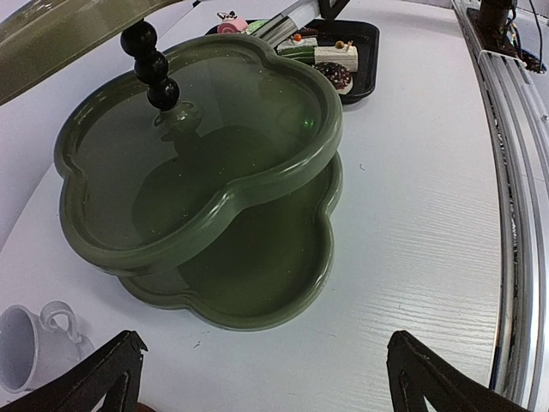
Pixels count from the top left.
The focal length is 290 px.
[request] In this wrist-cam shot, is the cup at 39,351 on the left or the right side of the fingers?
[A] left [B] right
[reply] [A]
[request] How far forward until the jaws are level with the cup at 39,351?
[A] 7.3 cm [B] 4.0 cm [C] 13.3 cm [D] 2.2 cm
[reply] [B]
